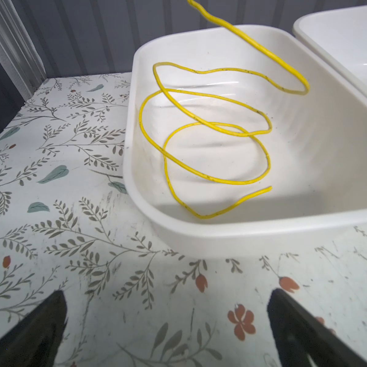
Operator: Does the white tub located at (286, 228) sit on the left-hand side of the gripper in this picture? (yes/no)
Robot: no
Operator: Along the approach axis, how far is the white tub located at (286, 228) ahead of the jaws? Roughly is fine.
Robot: about 1 cm
